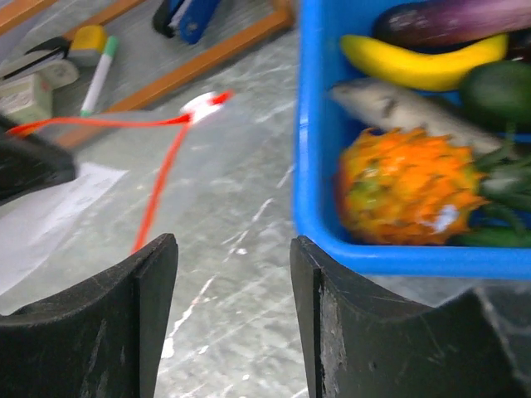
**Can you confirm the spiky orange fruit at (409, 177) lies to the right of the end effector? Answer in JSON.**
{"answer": true}

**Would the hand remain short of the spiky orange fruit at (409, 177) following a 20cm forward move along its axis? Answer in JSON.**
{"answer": false}

